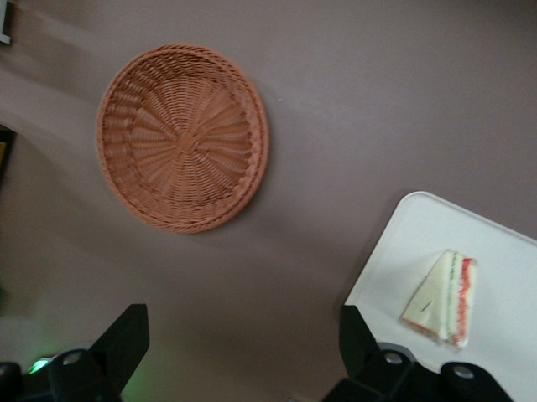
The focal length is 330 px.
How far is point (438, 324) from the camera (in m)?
0.450
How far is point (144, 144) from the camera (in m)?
0.568
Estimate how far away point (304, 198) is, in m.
0.546
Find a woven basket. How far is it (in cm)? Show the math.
Location: (183, 130)
Endpoints: (182, 45), (182, 232)
Apparent size = 232 - 45 = 187 px
Actual size ≈ 28.9 cm
Depth = focal length × actual size / apparent size = 330 × 28.9 / 187 = 51.0 cm
